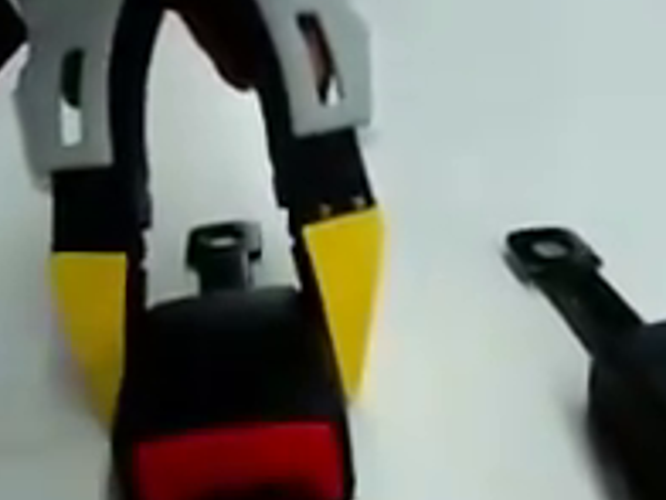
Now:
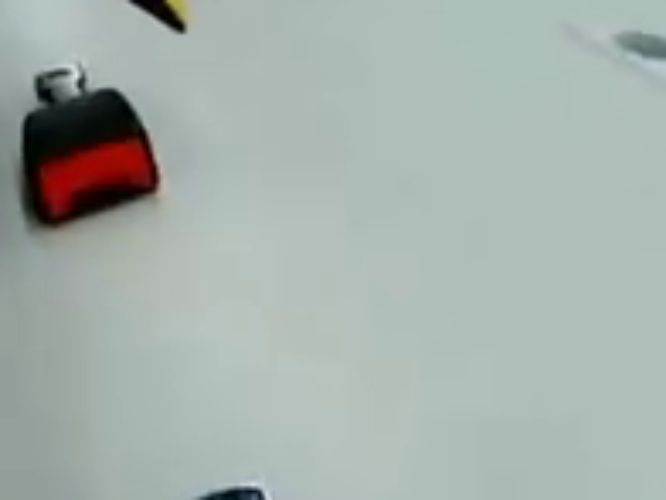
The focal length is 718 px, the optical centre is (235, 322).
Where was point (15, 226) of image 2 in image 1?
out of view
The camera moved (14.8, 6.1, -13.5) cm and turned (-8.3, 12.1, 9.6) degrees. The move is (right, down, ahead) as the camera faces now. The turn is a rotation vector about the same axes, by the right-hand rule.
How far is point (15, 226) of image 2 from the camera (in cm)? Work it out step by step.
Same point in image 1: out of view, so can't triangulate
Estimated depth ≈ 28.2 cm
